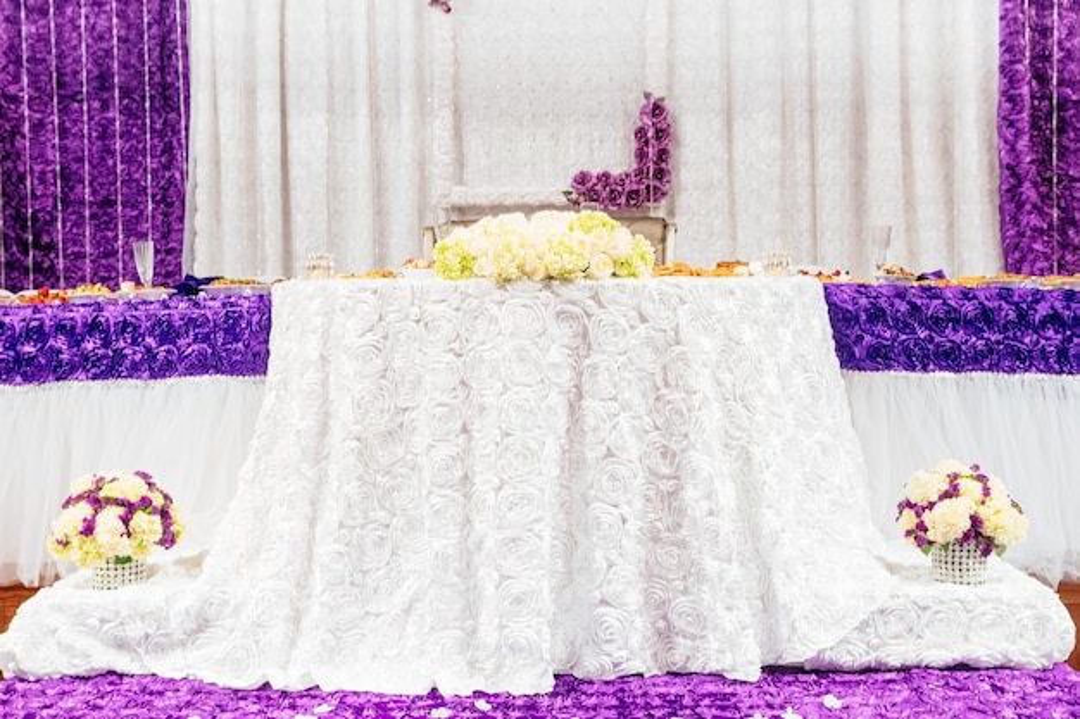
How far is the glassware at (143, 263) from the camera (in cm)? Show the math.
Opposite edges: (143, 239), (144, 287)
Physical size: about 13.8 cm
Size in pixels = sqrt((144 - 143)^2 + (287 - 239)^2) = 48 px
Focal length: about 1070 px
Depth = focal length * physical size / size in pixels = 1070 * 13.8 / 48 = 307.6 cm
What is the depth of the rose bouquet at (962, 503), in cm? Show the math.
Opposite edges: (896, 519), (1028, 519)
Physical size: about 28.9 cm
Size in pixels = 1028 - 896 = 132 px
Depth = focal length * physical size / size in pixels = 1070 * 28.9 / 132 = 234.3 cm
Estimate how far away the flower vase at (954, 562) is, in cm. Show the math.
Opposite edges: (930, 565), (988, 565)
Physical size: about 12.6 cm
Size in pixels = 988 - 930 = 58 px
Depth = focal length * physical size / size in pixels = 1070 * 12.6 / 58 = 232.4 cm
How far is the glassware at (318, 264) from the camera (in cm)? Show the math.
Opposite edges: (305, 265), (335, 265)
Physical size: about 8.2 cm
Size in pixels = 335 - 305 = 30 px
Depth = focal length * physical size / size in pixels = 1070 * 8.2 / 30 = 292.5 cm
